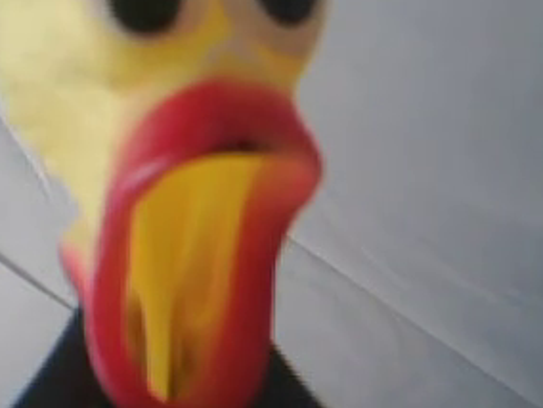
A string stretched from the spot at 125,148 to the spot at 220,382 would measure 23 mm.
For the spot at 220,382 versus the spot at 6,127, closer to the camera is the spot at 220,382.
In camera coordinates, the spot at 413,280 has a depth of 590 mm.
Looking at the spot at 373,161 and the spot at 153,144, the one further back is the spot at 373,161.
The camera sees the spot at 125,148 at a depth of 80 mm.
